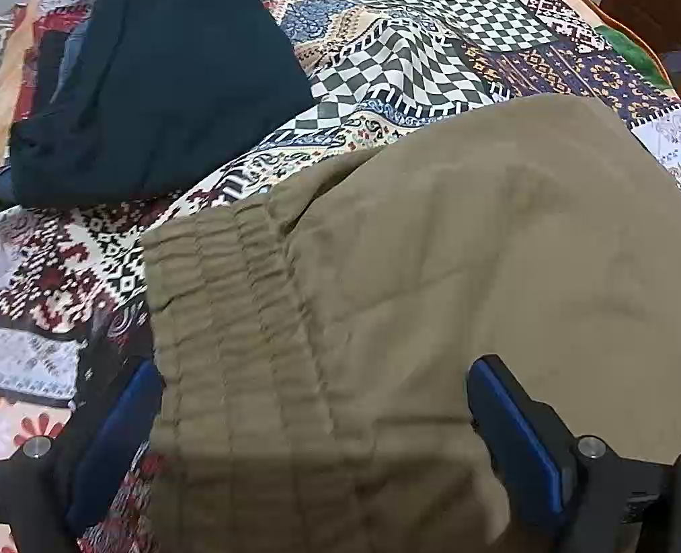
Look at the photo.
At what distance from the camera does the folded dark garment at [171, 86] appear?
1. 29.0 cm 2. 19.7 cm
1
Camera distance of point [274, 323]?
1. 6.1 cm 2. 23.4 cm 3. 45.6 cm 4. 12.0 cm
4
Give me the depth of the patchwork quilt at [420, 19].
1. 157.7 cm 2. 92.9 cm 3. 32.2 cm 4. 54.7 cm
3
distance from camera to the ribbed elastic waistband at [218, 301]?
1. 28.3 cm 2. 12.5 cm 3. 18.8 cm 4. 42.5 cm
2
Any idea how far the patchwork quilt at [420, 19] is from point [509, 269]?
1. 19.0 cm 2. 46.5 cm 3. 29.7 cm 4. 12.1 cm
3
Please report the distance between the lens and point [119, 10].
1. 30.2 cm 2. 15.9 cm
1
